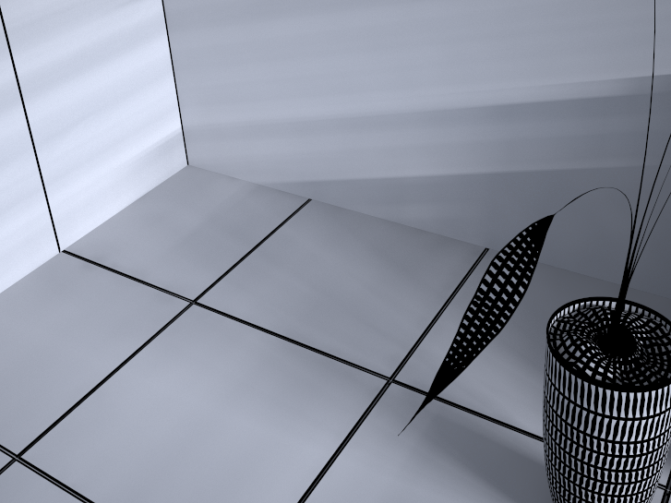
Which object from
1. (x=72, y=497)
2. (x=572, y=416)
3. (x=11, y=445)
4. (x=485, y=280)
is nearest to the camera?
(x=485, y=280)

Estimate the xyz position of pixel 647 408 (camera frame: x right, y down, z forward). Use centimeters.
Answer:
(48, 24, 134)

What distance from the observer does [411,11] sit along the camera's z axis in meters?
2.10

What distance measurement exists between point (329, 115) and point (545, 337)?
0.88m

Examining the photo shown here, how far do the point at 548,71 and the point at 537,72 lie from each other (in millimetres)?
29

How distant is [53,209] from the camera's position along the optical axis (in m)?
2.40

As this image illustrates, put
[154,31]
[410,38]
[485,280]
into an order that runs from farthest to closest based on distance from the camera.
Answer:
[154,31] → [410,38] → [485,280]

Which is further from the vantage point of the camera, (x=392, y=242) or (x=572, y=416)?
(x=392, y=242)

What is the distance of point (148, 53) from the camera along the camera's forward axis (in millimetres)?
2552

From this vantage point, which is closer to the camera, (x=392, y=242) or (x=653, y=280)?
(x=653, y=280)

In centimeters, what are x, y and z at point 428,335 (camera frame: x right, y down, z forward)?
(23, 20, 210)

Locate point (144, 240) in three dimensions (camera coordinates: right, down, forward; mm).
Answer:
(-589, -33, 2508)

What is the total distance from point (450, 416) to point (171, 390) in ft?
2.13

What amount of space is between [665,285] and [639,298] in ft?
0.24

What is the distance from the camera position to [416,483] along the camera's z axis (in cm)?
174

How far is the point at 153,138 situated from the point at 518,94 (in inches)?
49.1

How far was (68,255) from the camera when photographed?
97.0 inches

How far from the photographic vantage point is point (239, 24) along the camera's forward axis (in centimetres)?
242

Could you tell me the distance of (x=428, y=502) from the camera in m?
1.70

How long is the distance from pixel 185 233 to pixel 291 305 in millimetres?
504

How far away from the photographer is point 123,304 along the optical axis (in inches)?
88.9

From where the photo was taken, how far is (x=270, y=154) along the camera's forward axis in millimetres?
2645

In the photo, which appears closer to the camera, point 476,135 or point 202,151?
point 476,135
